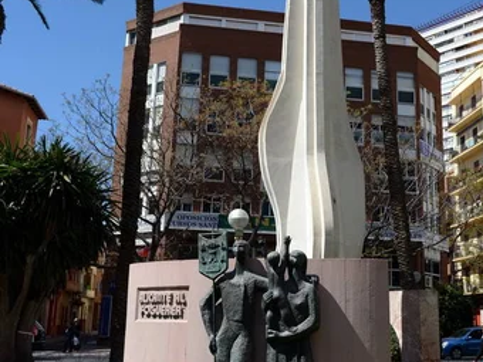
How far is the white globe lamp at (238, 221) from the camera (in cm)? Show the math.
Opposite edges: (238, 208), (238, 239)
Real size ≈ 35.2 cm
Size in the image = 239 − 208 = 31 px
Focal length ≈ 700 px
Depth = focal length × real size ÷ size in the image = 700 × 35.2 ÷ 31 = 794.8 cm
